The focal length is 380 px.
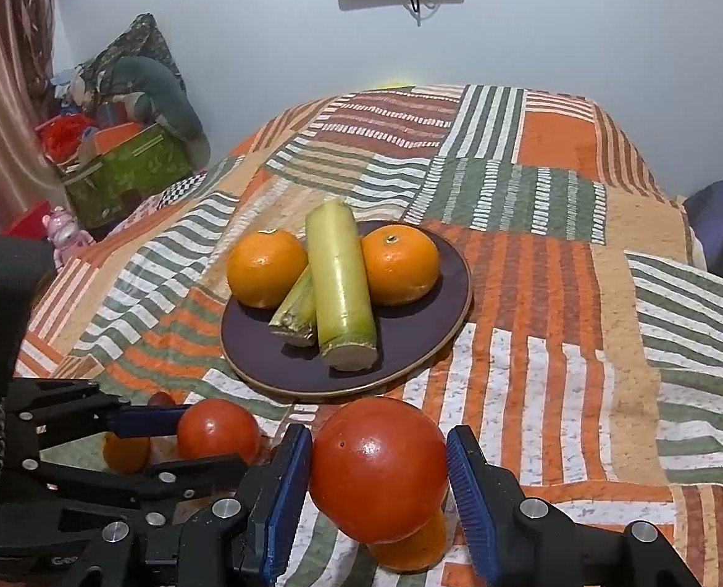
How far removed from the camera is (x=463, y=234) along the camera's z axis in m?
0.35

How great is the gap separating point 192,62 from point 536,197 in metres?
1.53

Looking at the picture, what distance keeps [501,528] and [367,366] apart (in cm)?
16.4

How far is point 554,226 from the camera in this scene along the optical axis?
37.1cm

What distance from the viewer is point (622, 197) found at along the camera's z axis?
1.198ft

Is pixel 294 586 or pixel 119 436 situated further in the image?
pixel 119 436

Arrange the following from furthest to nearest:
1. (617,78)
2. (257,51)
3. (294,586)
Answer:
(257,51)
(617,78)
(294,586)

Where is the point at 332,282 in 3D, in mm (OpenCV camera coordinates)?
(-17, -7, 231)

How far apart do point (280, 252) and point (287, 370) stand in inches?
3.49

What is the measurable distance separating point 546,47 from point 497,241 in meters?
1.08

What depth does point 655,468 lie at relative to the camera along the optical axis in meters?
0.14

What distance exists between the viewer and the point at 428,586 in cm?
12.2

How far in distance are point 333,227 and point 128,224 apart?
1020 mm

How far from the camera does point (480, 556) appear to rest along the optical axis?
6.2 centimetres

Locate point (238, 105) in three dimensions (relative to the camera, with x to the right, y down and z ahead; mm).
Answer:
(-504, -785, 1379)

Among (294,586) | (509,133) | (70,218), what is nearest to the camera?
(294,586)

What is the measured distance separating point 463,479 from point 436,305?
0.18 m

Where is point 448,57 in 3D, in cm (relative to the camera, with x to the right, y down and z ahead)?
(27.3, -79.4, 106.8)

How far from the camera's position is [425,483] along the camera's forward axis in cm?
10.0

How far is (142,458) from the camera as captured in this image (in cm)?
18.9

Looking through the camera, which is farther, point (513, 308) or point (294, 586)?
point (513, 308)

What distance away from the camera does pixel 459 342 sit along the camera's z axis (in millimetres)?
230

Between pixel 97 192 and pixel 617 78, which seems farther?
pixel 97 192
